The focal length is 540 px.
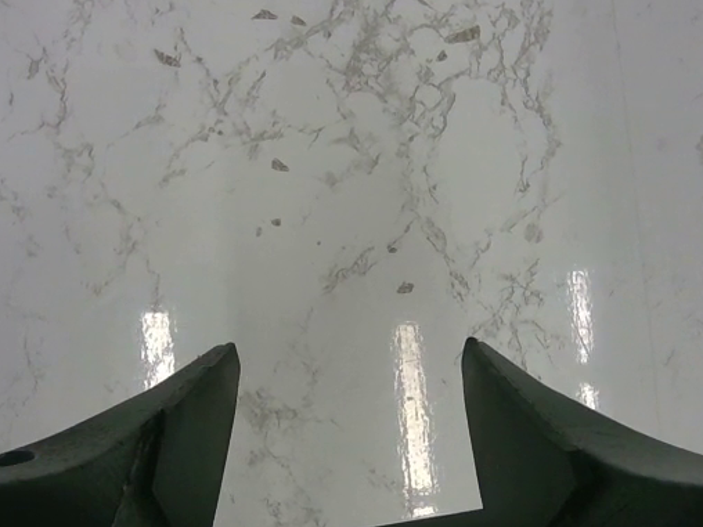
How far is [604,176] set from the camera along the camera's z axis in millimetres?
364

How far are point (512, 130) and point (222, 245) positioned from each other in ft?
0.651

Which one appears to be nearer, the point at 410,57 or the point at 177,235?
the point at 177,235

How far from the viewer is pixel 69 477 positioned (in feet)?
0.206

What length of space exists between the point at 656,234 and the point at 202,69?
12.30 inches

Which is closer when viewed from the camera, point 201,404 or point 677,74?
point 201,404

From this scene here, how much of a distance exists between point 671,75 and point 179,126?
1.099ft

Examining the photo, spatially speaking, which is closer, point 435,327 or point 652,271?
point 435,327

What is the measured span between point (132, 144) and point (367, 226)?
142mm

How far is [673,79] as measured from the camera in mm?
382

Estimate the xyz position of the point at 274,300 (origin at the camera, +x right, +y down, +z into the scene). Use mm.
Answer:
(-44, 22, 314)

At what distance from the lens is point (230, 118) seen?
1.049 feet

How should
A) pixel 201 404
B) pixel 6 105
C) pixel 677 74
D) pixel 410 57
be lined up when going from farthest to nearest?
1. pixel 677 74
2. pixel 410 57
3. pixel 6 105
4. pixel 201 404

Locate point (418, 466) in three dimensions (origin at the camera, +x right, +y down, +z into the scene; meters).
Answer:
(0.040, 0.123, 0.320)

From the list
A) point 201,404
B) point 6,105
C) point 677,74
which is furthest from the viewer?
point 677,74

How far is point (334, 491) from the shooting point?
30.9cm

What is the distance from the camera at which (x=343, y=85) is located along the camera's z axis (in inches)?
13.19

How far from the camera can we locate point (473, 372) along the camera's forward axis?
0.434ft

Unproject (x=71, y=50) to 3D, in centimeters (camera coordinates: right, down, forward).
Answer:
(-15.6, -11.9, 30.6)

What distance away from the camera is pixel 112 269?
0.299 metres

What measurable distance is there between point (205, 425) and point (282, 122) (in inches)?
9.55

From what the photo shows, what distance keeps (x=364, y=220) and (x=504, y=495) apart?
0.236 meters

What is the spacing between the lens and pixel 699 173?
1.243 feet
